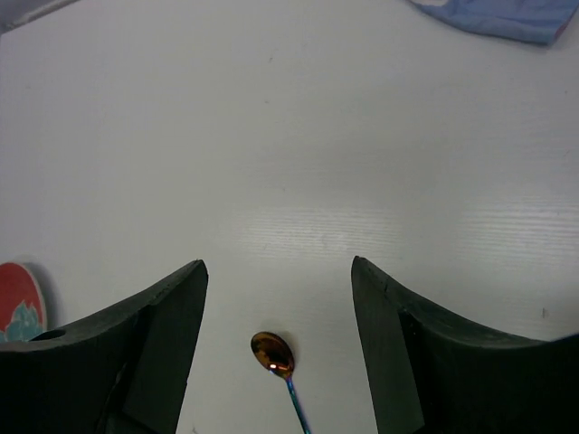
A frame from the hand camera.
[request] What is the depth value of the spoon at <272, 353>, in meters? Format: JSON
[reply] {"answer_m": 0.344}
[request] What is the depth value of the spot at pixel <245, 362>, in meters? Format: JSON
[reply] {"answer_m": 0.380}
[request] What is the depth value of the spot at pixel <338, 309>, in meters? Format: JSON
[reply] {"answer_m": 0.337}
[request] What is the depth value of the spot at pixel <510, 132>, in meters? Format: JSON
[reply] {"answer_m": 0.287}
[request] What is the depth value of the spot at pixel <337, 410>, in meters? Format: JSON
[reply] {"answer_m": 0.329}
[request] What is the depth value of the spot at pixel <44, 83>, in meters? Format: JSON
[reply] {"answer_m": 0.632}
